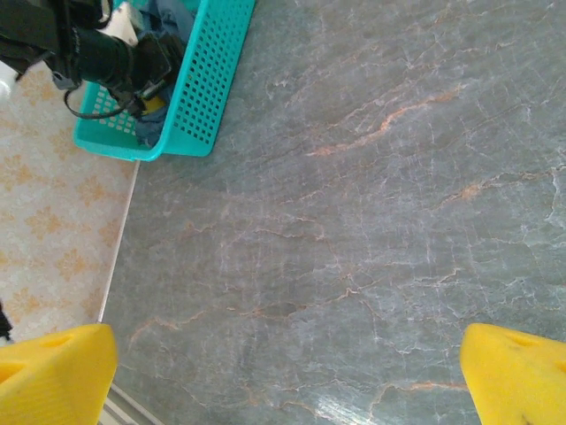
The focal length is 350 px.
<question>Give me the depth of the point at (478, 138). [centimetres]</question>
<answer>31.6 centimetres</answer>
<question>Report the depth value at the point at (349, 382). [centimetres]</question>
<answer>34.1 centimetres</answer>
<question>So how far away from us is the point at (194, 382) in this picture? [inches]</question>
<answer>18.0 inches</answer>
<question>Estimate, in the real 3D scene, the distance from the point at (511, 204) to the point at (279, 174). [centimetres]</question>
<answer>25.3 centimetres</answer>
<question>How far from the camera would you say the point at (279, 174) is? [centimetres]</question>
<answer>44.0 centimetres</answer>
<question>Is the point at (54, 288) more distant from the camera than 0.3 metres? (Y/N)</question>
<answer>Y</answer>
